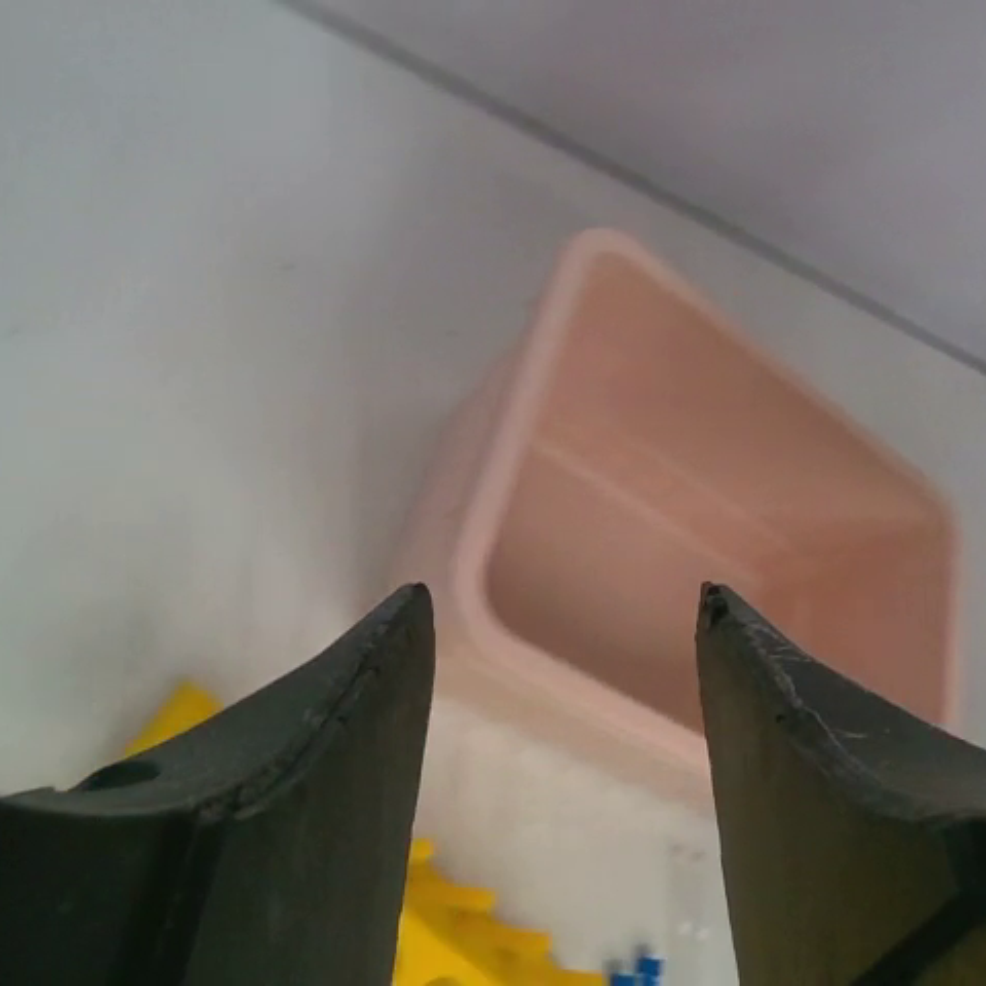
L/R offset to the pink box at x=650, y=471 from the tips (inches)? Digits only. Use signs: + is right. 1.9
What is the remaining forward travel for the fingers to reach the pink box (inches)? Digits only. 10.6
